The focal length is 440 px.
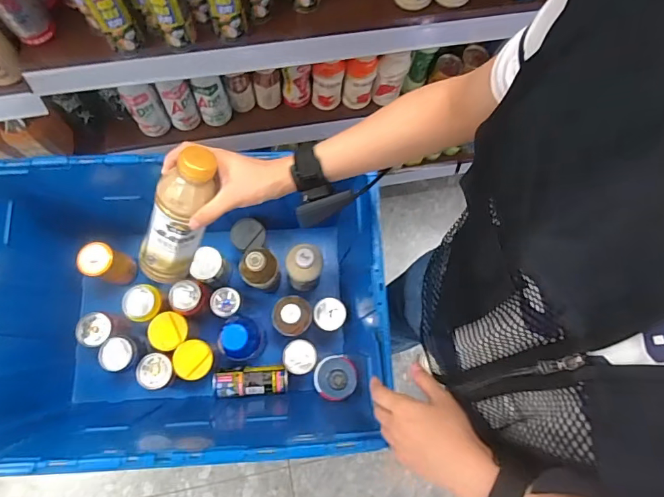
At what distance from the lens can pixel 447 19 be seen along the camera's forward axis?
0.698 m

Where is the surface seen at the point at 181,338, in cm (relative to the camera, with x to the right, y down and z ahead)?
(-26.3, 15.4, 77.3)

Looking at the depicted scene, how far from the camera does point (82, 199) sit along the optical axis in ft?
2.365

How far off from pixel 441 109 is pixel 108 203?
0.585 metres

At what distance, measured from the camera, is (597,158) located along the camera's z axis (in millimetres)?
231

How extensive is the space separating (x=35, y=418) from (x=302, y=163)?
25.33 inches

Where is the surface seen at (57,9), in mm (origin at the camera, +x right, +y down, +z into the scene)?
(-434, -380, 670)

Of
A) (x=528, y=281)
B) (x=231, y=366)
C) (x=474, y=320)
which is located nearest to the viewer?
(x=528, y=281)

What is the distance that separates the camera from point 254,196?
1.611 feet

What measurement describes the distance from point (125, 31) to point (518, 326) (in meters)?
0.640

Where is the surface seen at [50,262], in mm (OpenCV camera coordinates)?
(-505, 23, 785)

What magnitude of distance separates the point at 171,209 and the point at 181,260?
87 mm

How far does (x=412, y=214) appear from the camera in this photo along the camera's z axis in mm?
1395

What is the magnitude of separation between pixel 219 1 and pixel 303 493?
1.212 metres

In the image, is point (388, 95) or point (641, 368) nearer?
point (641, 368)

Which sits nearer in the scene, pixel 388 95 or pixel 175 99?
pixel 175 99

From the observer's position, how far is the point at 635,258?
0.746 feet

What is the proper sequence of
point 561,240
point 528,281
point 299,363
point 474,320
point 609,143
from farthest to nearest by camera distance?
point 299,363
point 474,320
point 528,281
point 561,240
point 609,143

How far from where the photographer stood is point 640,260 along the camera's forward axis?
8.87 inches

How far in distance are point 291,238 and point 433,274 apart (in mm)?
417

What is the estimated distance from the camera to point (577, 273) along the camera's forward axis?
0.265 metres

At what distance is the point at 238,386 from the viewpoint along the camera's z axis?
0.806 m

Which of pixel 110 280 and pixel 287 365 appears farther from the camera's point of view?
pixel 110 280
